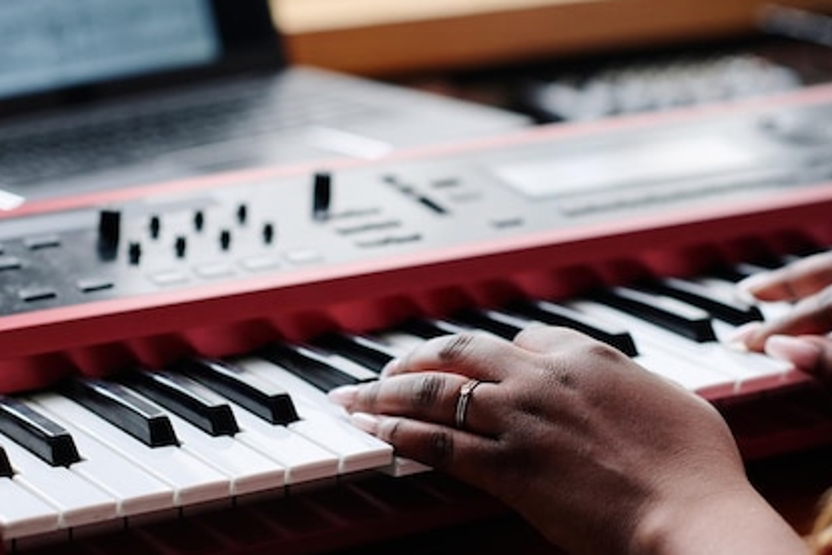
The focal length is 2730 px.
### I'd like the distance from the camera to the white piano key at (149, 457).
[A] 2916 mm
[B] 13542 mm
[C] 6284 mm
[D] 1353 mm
D

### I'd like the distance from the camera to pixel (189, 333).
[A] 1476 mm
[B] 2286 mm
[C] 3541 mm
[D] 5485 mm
A

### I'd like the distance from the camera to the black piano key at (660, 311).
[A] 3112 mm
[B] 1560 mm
B

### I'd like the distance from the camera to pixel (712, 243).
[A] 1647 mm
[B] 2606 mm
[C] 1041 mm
A

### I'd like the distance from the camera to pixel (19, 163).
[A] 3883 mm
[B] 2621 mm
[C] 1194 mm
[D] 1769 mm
D

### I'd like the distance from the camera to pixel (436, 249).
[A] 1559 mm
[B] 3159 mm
A

